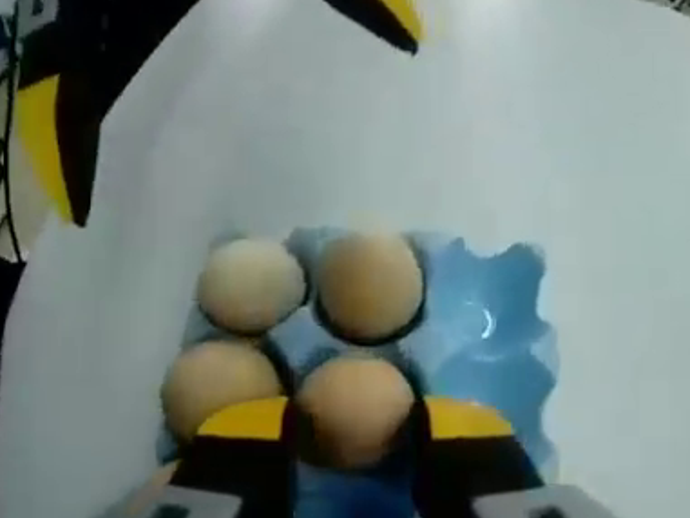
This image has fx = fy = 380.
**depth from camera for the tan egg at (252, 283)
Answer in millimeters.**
138 millimeters

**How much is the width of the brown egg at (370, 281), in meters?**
0.039 meters

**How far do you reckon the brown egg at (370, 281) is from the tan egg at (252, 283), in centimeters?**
4.4 centimeters

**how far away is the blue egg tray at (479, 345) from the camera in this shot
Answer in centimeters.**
13.8 centimeters

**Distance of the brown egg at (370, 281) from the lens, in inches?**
5.2 inches

